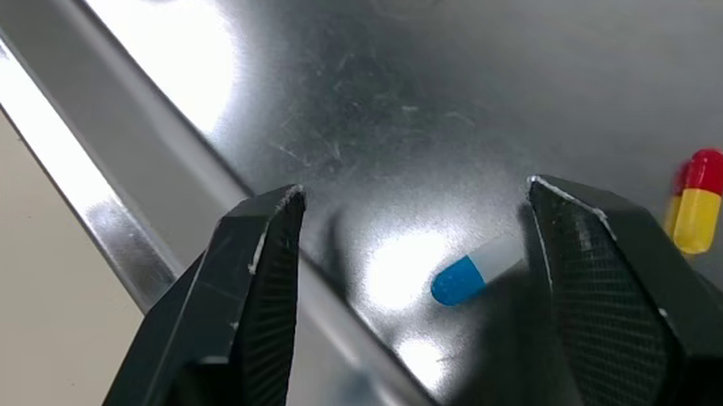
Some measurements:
Distance of the red-yellow capsule seen at (696, 200) from the lens? (in cm) Round it. -> ~11 centimeters
Distance of the blue-white capsule seen at (474, 269) from the lens? (in cm) Round it. -> ~11 centimeters
Next: overall length of the blue-white capsule seen at (474, 269). (in cm) Round it. -> ~2 centimeters
In the actual world, the blue-white capsule seen at (474, 269) is how far from the red-yellow capsule seen at (696, 200)? (in cm) Round it. -> ~5 centimeters
